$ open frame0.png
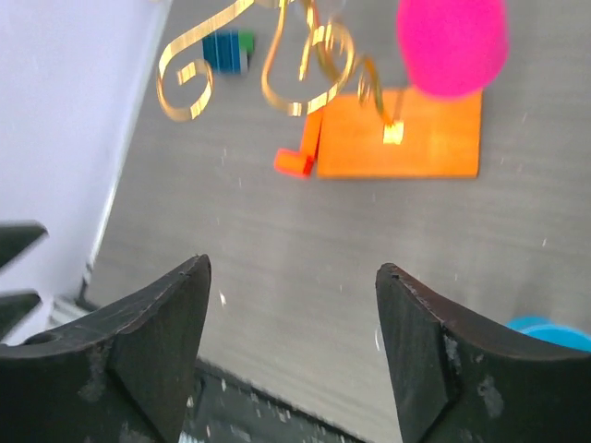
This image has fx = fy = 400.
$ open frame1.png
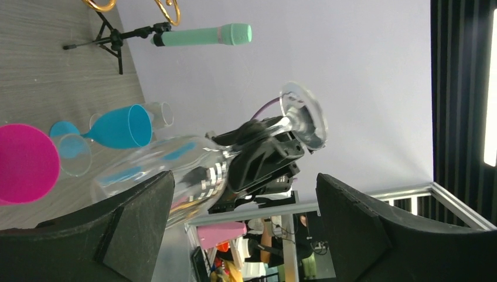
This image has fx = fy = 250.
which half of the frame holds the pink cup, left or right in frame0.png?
right
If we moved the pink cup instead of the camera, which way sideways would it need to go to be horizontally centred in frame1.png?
right
